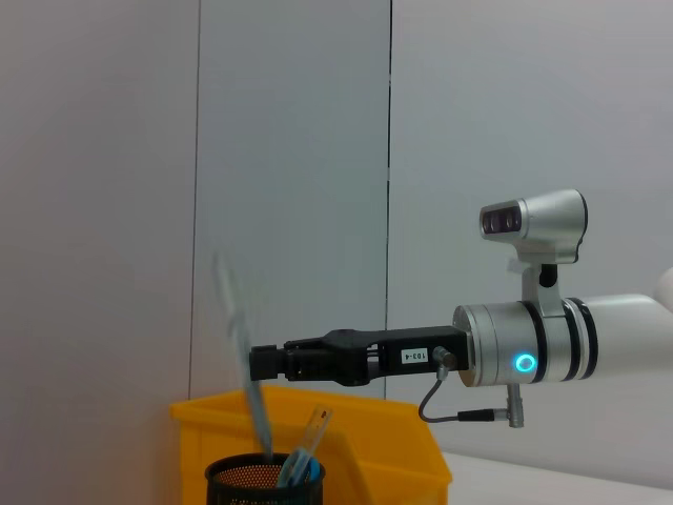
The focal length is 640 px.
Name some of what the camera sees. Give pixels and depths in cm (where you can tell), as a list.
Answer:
- blurred pale slender strip (239, 352)
- clear ruler (313, 429)
- trash can (368, 442): 61.1 cm

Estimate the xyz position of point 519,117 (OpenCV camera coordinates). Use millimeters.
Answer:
(260, -189, 882)

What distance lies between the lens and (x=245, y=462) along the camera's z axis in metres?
0.48

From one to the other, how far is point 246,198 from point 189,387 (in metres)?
0.21

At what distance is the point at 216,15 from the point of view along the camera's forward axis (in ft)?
2.19

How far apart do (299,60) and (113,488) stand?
0.52 meters

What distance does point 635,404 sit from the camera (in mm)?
787

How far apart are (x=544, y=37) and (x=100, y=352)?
0.69m

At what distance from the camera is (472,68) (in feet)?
3.03

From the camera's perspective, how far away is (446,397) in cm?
91.8

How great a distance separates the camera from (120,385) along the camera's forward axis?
55.8 centimetres

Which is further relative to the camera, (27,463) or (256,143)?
(256,143)

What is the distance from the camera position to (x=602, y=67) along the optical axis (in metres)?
0.83

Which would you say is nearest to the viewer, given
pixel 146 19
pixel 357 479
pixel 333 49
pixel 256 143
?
pixel 357 479

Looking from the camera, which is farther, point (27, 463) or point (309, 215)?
point (309, 215)

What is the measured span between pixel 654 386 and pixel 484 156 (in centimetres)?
36.8

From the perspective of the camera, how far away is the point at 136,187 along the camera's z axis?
1.886ft

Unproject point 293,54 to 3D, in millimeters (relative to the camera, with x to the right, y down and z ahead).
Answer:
(-43, -245, 782)
